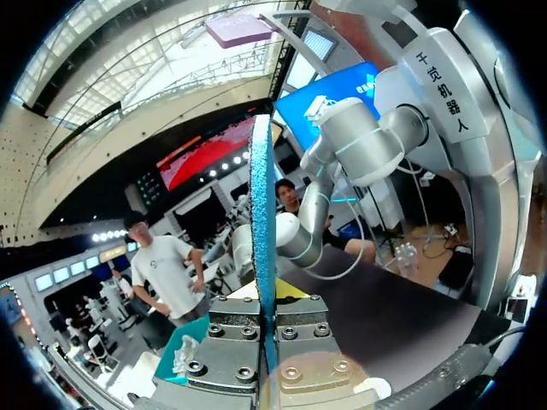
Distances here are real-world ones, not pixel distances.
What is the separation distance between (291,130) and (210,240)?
3.529 meters

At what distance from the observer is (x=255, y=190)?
0.222ft

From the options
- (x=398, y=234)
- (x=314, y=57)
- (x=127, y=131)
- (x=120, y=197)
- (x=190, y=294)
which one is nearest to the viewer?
(x=190, y=294)

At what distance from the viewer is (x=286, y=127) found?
5173 mm

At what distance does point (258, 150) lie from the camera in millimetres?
67

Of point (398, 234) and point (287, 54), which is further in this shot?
point (287, 54)

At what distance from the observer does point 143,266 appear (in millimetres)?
1084

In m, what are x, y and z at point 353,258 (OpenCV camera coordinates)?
(0.383, 0.230, 0.768)

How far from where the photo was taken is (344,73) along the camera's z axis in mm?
1107

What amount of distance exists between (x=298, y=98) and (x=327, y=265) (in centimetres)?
123.3

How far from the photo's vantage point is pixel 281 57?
11.525 ft

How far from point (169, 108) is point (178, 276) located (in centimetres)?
483.8

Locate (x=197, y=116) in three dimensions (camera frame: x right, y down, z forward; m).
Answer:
(-2.154, -2.705, 4.461)

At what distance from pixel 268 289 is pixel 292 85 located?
13.500 feet

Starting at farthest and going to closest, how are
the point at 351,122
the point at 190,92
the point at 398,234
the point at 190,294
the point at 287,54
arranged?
the point at 190,92 → the point at 287,54 → the point at 398,234 → the point at 190,294 → the point at 351,122

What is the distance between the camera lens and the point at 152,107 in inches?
142.87

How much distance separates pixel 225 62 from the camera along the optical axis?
3516 millimetres

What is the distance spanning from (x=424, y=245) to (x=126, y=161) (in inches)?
262.39

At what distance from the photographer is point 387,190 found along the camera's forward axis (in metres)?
1.724

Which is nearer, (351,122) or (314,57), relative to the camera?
(351,122)

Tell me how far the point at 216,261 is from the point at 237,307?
8.756 feet

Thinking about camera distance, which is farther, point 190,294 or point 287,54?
point 287,54

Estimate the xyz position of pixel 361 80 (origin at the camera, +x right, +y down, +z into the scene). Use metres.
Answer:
(0.752, -1.084, 1.098)
